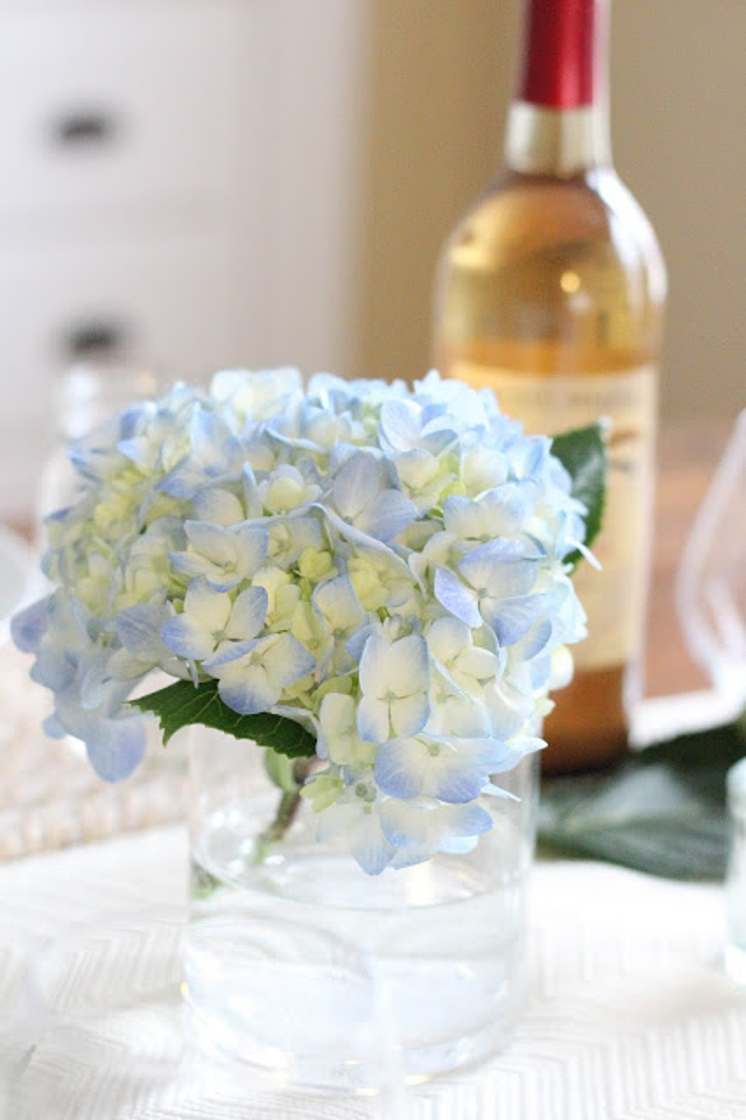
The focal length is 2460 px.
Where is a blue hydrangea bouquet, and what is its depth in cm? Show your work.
Position in the image: (324, 590)
Edge pixels: (46, 564), (582, 616)
Apparent span = sqrt((582 - 46)**2 + (616 - 564)**2) = 539 px
Real span ~ 13.4 cm
Depth = focal length * real span / apparent span = 2460 * 13.4 / 539 = 61.2 cm
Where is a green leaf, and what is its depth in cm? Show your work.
Position in the image: (223, 718)
Edge pixels: (132, 700), (314, 744)
Apparent span = sqrt((314 - 132)**2 + (744 - 700)**2) = 187 px
Real span ~ 4.7 cm
Depth = focal length * real span / apparent span = 2460 * 4.7 / 187 = 61.8 cm
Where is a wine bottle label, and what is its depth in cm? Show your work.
Position in the image: (624, 490)
Edge pixels: (571, 378), (638, 655)
Apparent span = sqrt((638 - 571)**2 + (655 - 378)**2) = 285 px
Real span ~ 9.6 cm
Depth = focal length * real span / apparent span = 2460 * 9.6 / 285 = 82.9 cm
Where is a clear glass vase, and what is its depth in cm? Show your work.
Position in the image: (379, 917)
Edge pixels: (193, 882), (522, 980)
Apparent span = sqrt((522 - 193)**2 + (980 - 882)**2) = 343 px
Real span ~ 9.3 cm
Depth = focal length * real span / apparent span = 2460 * 9.3 / 343 = 66.7 cm
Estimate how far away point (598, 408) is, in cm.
81.0
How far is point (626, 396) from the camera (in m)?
0.814
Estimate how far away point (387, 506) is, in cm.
60.5
